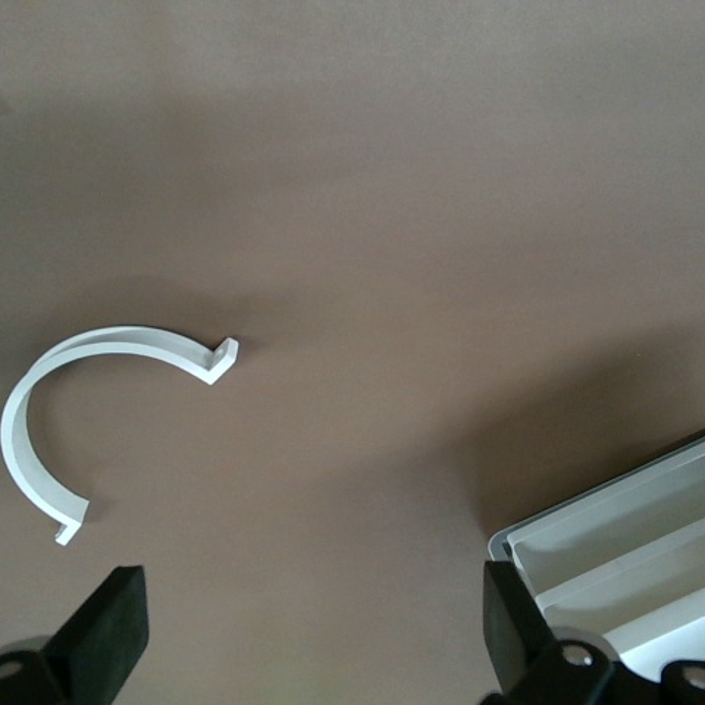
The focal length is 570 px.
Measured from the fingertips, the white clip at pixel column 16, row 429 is 29 cm away.
